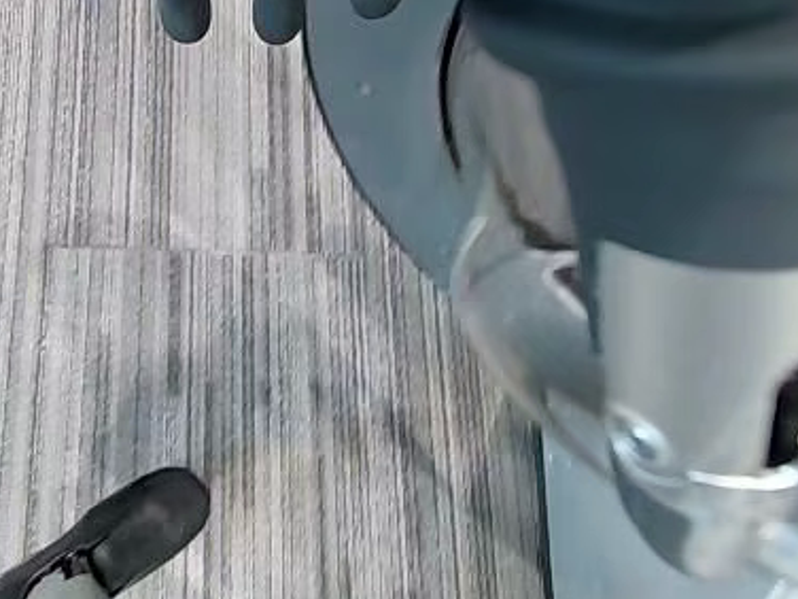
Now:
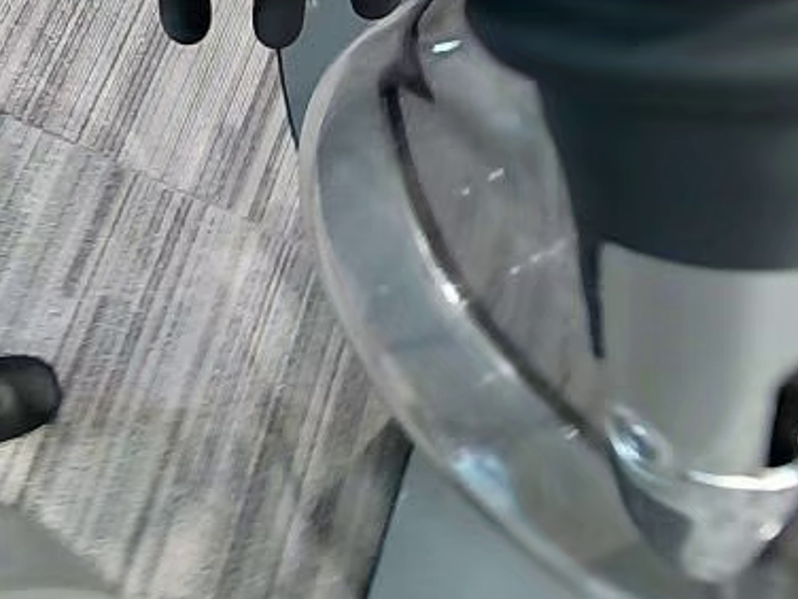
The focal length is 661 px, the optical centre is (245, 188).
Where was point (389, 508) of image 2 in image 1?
[538, 471]
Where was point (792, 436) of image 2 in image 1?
on the gripper
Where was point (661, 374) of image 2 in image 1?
on the gripper
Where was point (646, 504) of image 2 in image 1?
on the gripper
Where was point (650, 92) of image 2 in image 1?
on the gripper
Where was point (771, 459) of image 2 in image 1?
on the gripper
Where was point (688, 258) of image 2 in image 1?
on the gripper
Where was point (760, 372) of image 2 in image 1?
on the gripper
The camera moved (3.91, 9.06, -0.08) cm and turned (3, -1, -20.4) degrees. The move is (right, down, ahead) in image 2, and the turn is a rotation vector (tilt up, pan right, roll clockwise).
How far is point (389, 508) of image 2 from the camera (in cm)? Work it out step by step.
Match in image 1: (538, 471)
Lens distortion: small
With the camera's turn undone = (538, 471) rotated by (-3, 1, 20.4) degrees = (432, 605)
Shift in y = 605 - 508 = 97 px
Pixels from centre = 605 - 188 = 417 px
Depth = (focal length * move down - pixels from centre * move ahead) / shift = (661 * 9.06 - 417 * (-0.08)) / 97 = (5988.66 - (-33.36)) / 97 = 6022.02 / 97 = 62.1 cm
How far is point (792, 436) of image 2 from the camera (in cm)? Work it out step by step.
Match in image 1: it moves with the camera, so can't triangulate
Depth by eye ~ 7.6 cm
